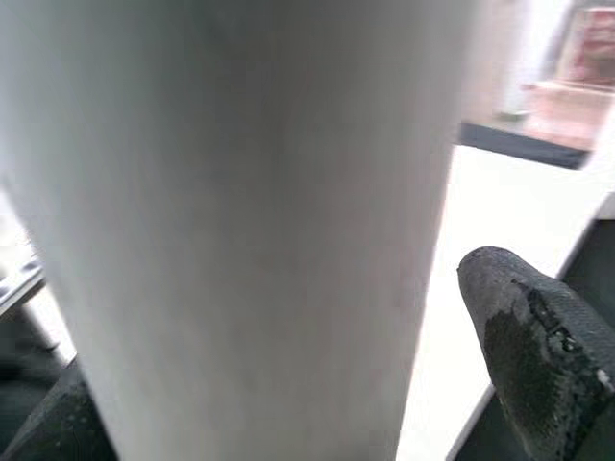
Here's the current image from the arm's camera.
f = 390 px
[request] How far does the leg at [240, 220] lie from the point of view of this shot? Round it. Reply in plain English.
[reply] That's 7 cm.
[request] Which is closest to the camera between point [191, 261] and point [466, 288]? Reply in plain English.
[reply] It looks like point [191, 261] is nearer.
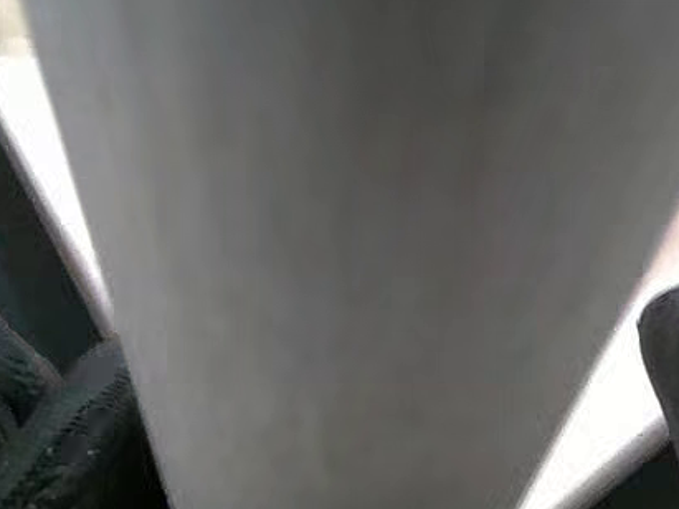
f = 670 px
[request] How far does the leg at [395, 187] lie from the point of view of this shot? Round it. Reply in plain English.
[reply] That's 4 cm.
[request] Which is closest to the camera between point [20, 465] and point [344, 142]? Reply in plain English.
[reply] It looks like point [344, 142] is nearer.
